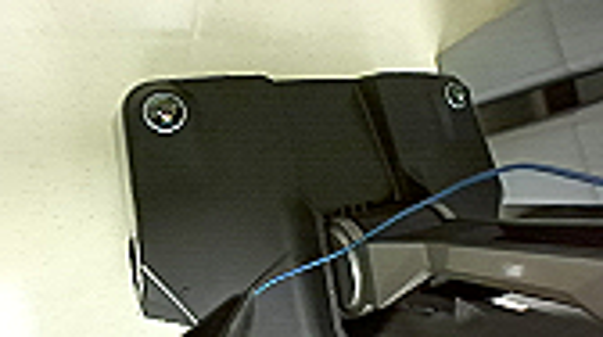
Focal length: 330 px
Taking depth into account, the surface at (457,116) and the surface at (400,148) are 6.6 inches apart.
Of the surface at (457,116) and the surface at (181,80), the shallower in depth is the surface at (181,80).
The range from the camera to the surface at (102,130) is 26.0 inches.
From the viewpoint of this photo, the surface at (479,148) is 25.1 inches away.
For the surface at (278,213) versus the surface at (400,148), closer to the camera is the surface at (278,213).
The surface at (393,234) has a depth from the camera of 15.6 inches.
